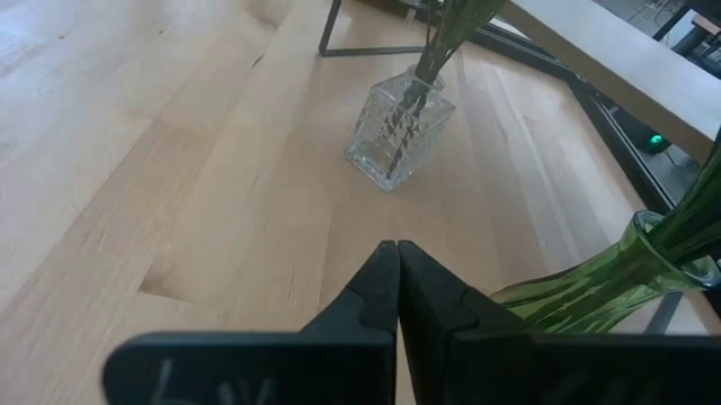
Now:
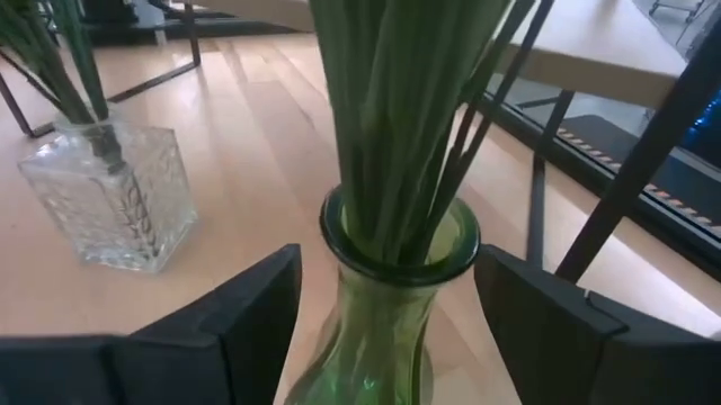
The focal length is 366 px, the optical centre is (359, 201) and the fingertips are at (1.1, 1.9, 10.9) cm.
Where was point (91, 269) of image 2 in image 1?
[347, 163]
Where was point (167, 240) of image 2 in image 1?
[404, 173]
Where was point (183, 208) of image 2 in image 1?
[417, 159]
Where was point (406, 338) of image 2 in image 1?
[610, 311]
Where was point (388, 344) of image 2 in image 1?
[601, 304]
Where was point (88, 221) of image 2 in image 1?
[371, 134]
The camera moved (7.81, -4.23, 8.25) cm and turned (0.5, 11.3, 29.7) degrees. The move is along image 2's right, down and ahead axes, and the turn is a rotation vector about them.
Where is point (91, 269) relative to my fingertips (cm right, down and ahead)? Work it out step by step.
Match in image 1: (347, 163)
Lens distortion: small
With the camera's turn undone = (347, 163) rotated by (-0.5, -11.3, -29.7) degrees = (259, 195)
Disparity in x = 259 - 91 = 168 px
Pixels from centre = 259 - 359 = -100 px
Depth = (focal length * move right - pixels from centre * move ahead) / disparity = (366 * 7.81 - (-100) * 8.25) / 168 = (2858.46 - (-825)) / 168 = 3683.46 / 168 = 21.9 cm
Right of the camera ~ -16.2 cm
Down from the camera ~ 4.1 cm
Offset = (right, down, depth) - fingertips = (-16.2, 4.1, 21.9) - (1.1, 1.9, 10.9) = (-17.3, 2.2, 11.0) cm
Between the fingers? no
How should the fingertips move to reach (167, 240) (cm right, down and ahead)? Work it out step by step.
Match in image 1: (404, 173)
Lens distortion: small
With the camera's turn undone = (404, 173) rotated by (-0.5, -11.3, -29.7) degrees = (316, 176)
Disparity in x = 316 - 167 = 149 px
Pixels from centre = 316 - 359 = -43 px
Depth = (focal length * move right - pixels from centre * move ahead) / disparity = (366 * 7.81 - (-43) * 8.25) / 149 = (2858.46 - (-354.75)) / 149 = 3213.21 / 149 = 21.6 cm
Right of the camera = (x - centre x) * depth / focal length = (167 - 359) * 21.6 / 366 = -11.3 cm
Down from the camera = (y - centre y) * depth / focal length = (240 - 201) * 21.6 / 366 = 2.3 cm
Offset = (right, down, depth) - fingertips = (-11.3, 2.3, 21.6) - (1.1, 1.9, 10.9) = (-12.4, 0.4, 10.7) cm
Between the fingers? no
